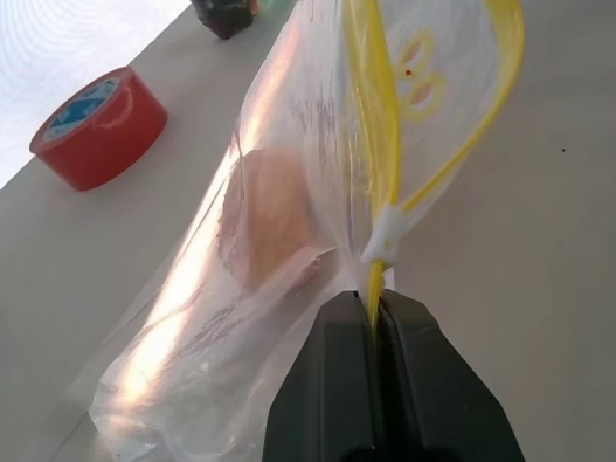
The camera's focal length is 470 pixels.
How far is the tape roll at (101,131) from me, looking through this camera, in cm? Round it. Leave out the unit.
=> 40
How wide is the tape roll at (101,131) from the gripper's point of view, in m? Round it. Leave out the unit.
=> 0.11
